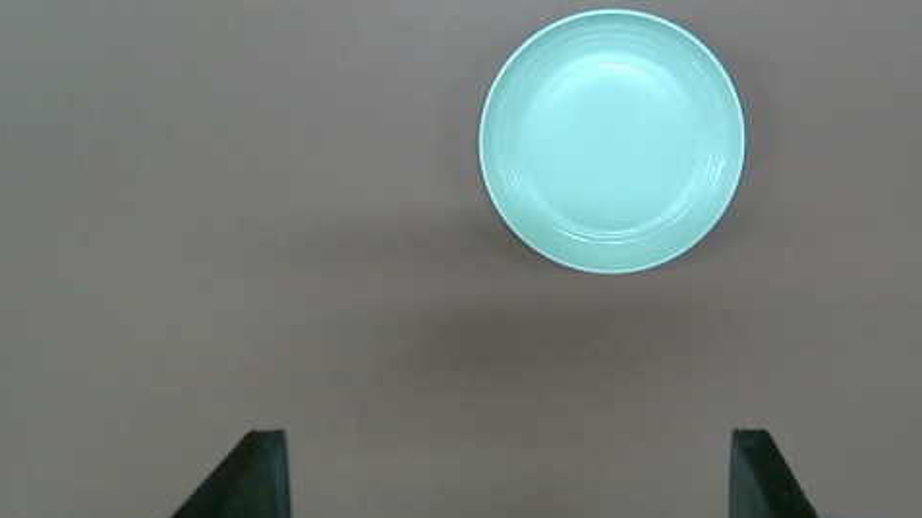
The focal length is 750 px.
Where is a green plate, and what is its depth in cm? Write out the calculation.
Position in the image: (611, 124)
Endpoints: (480, 141), (743, 141)
Span in pixels = 743 − 480 = 263 px
Actual span ≈ 19.6 cm
Depth = focal length × actual span ÷ span in pixels = 750 × 19.6 ÷ 263 = 55.9 cm
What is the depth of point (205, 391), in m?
0.61
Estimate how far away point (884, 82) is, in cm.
57.8
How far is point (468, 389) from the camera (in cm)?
60.8
